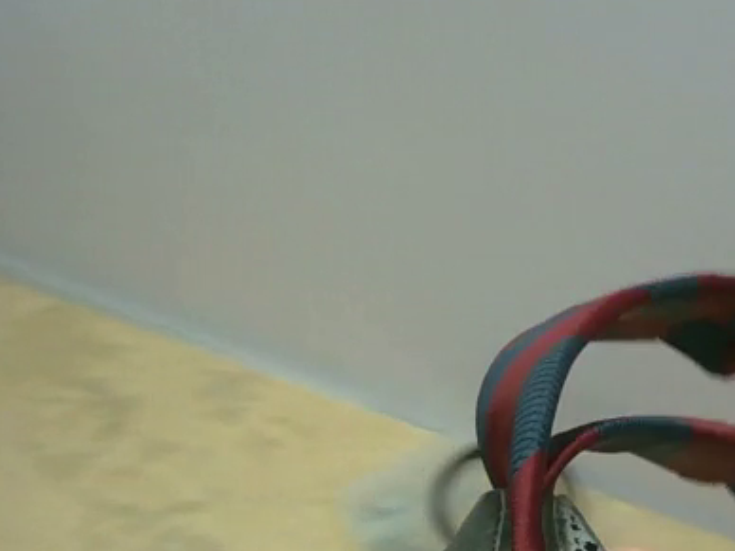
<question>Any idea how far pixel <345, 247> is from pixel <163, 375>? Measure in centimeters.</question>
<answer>I get 27 centimeters.</answer>
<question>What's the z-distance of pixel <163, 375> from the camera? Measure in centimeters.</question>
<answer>It's about 87 centimeters away.</answer>
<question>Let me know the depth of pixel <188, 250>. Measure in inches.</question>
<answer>Roughly 32 inches from the viewpoint.</answer>
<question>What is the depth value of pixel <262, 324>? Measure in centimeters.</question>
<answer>The depth is 83 centimeters.</answer>
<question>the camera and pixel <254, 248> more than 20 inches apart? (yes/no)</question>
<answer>yes</answer>
